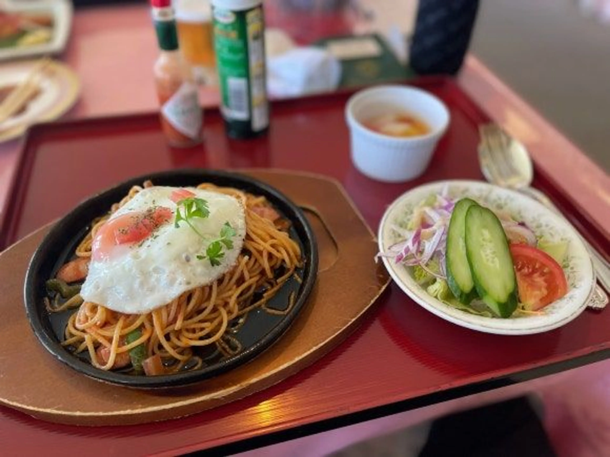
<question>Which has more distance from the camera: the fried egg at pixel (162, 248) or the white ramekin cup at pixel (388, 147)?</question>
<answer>I think the white ramekin cup.</answer>
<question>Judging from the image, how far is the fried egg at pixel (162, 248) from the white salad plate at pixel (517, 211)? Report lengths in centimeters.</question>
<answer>That's roughly 27.6 cm.</answer>
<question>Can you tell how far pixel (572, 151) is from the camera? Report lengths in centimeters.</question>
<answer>It's 78.3 cm away.</answer>
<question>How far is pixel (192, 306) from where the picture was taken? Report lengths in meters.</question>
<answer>I'd estimate 0.568 m.</answer>
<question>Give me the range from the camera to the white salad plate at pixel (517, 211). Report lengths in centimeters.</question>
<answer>Looks like 63.9 cm.</answer>
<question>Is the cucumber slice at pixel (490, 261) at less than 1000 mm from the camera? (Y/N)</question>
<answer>Y.</answer>
